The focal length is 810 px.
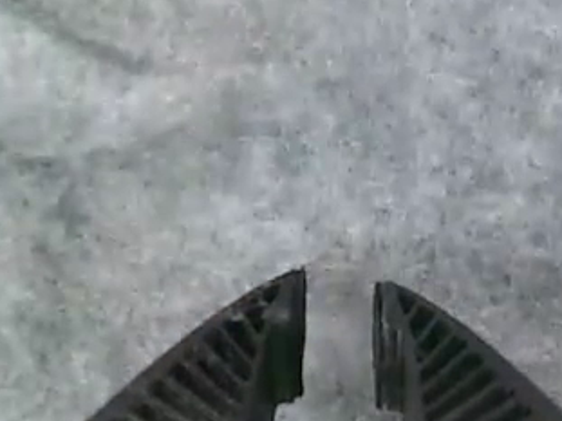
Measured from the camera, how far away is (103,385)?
14.1cm

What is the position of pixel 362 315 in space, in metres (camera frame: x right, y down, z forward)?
(0.014, 0.018, 0.137)

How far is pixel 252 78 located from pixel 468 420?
0.228 ft

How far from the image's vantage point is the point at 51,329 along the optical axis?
14.2cm

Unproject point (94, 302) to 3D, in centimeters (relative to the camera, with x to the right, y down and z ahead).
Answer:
(-3.0, 1.5, 14.1)

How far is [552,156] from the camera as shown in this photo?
0.443 ft

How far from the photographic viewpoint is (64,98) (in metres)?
0.143

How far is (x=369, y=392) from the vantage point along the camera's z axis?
0.136 metres

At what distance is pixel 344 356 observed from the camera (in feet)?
0.449

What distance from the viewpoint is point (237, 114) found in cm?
14.1

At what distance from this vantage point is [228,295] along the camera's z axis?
0.139 metres

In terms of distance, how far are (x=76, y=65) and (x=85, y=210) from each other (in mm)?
25

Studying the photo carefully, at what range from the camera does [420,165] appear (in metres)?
0.137

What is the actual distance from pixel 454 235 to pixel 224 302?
0.040m

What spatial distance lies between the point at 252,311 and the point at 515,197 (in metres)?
0.049

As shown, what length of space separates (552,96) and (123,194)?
0.075m

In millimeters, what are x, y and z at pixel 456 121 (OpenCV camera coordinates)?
(30, -15, 137)

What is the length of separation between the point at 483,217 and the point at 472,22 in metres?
0.034
